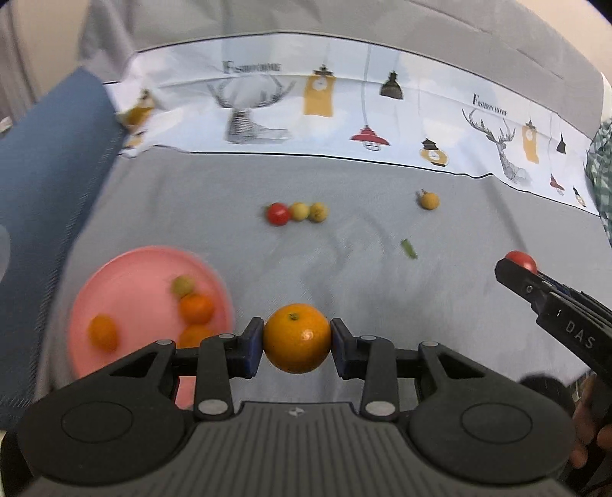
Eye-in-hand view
Prompt: I'm curious, is the red tomato at pixel (278, 213) narrower than 2 cm?
1. No 2. Yes
Response: 1

Prompt: Locate the lone yellow-orange fruit at pixel (428, 200) first; is the red tomato at pixel (278, 213) on its left or right side in the image?
1. right 2. left
Response: 2

Prompt: Can you tell me if the red tomato at pixel (278, 213) is right or left of the greenish fruit at pixel (183, 286) in this shot?
1. right 2. left
Response: 1

Prompt: To head to the pink plate at pixel (126, 279), should the white patterned cloth strip move down or up in the image?
1. down 2. up
Response: 1

